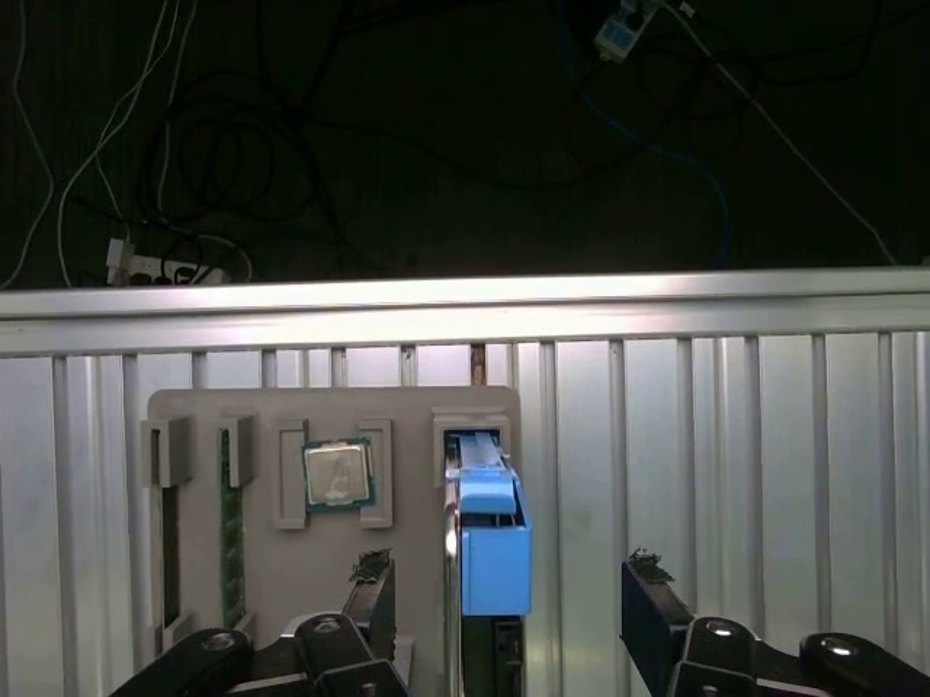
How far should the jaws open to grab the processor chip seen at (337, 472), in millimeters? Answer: 36
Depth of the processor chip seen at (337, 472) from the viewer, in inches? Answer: 12.1
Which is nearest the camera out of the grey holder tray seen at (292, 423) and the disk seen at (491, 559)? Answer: disk
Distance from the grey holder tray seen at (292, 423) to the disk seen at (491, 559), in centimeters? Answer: 17.3
